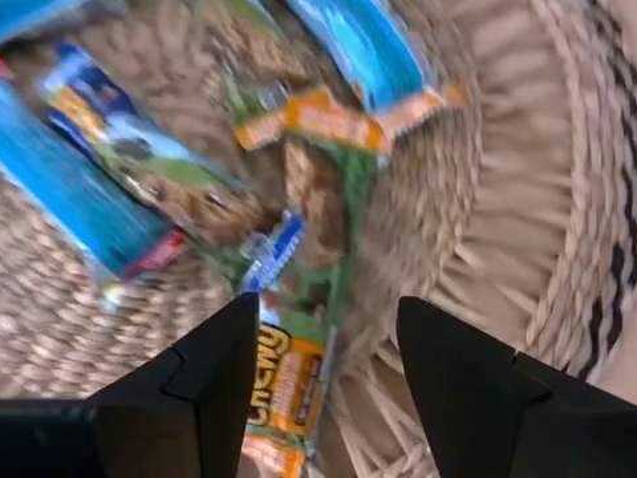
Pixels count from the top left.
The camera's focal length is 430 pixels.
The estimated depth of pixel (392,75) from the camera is 8 inches.
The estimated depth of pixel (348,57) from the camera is 8 inches.
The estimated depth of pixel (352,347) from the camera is 7 inches.
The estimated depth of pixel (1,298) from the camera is 7 inches.
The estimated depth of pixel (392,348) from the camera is 7 inches.
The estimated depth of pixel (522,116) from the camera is 8 inches.
